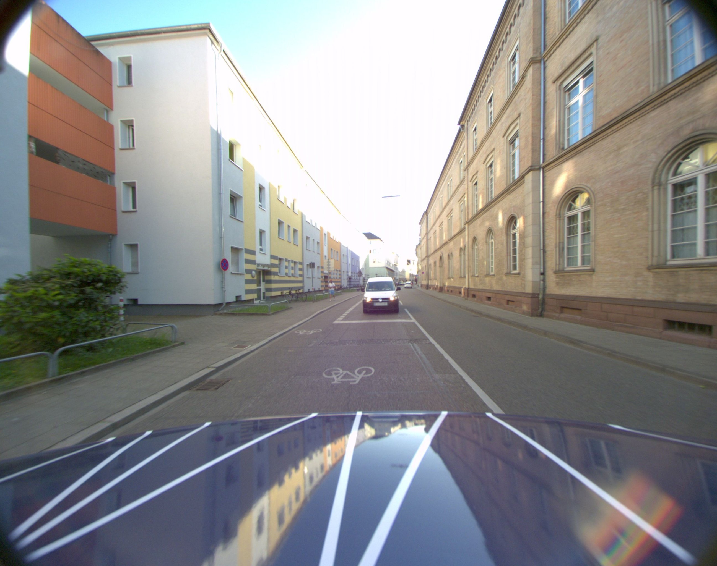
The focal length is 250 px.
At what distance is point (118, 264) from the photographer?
37.0 feet

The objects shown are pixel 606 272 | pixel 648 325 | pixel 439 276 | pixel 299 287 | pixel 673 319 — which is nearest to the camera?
pixel 673 319

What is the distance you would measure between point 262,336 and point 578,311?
1042 centimetres

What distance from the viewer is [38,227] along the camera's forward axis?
897 cm

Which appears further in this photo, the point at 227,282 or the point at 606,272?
the point at 227,282

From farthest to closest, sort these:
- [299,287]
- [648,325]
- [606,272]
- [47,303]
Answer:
[299,287], [606,272], [648,325], [47,303]

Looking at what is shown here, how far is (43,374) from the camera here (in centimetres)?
376

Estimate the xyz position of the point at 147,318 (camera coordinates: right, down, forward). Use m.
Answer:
(-9.54, 1.46, 11.32)

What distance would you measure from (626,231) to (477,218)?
1042 centimetres

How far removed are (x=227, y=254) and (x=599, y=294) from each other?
14342 millimetres

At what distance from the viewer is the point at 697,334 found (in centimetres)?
559

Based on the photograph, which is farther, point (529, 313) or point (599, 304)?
point (529, 313)

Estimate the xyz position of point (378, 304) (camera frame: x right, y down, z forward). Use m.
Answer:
(0.89, 0.87, 11.95)

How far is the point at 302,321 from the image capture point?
11.1 metres

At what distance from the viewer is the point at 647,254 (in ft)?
20.9

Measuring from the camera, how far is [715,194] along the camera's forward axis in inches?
216

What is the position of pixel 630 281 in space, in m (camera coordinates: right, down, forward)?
(7.29, -0.12, 6.79)

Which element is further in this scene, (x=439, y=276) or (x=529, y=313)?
(x=439, y=276)

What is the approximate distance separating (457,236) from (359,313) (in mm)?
15211

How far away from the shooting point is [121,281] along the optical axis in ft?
18.0

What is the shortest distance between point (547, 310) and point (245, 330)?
36.8ft

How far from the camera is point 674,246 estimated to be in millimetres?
6104

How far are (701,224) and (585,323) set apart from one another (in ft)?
11.7
